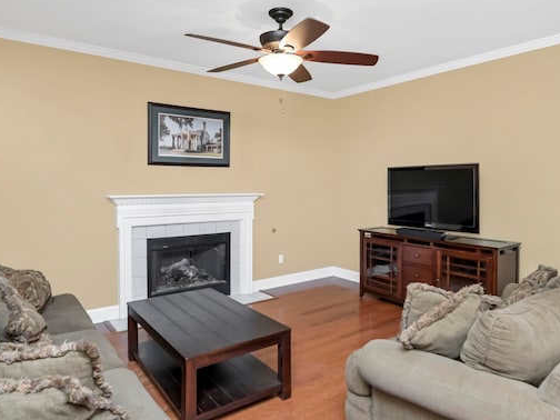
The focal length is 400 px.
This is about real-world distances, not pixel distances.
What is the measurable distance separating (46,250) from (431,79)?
14.6ft

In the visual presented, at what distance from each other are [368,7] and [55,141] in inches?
119

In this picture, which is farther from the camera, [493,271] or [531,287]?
[493,271]

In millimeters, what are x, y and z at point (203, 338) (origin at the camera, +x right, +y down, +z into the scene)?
(-472, 797, 2517)

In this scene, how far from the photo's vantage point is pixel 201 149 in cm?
471

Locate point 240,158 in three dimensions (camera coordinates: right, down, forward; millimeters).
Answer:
(-487, -640, 5030)

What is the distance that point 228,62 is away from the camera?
4408 millimetres

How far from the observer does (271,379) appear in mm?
2792

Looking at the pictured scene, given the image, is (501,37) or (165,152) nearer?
(501,37)

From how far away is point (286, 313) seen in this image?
14.3ft

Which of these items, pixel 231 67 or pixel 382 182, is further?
pixel 382 182

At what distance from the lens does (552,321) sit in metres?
1.67

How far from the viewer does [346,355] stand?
3.32 meters

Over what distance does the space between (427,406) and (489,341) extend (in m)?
0.38

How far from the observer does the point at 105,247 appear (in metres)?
4.15

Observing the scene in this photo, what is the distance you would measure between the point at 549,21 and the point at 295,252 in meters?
3.74

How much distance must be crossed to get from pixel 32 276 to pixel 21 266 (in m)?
0.97

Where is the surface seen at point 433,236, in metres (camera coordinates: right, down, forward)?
(1.63, 0.28, 4.24)

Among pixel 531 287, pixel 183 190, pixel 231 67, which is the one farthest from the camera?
pixel 183 190

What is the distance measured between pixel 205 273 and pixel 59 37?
9.35ft

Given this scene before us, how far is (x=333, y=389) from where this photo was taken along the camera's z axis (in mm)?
2769

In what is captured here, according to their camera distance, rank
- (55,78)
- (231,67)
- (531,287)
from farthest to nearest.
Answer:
1. (55,78)
2. (231,67)
3. (531,287)

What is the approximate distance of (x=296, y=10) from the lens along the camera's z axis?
3.08m
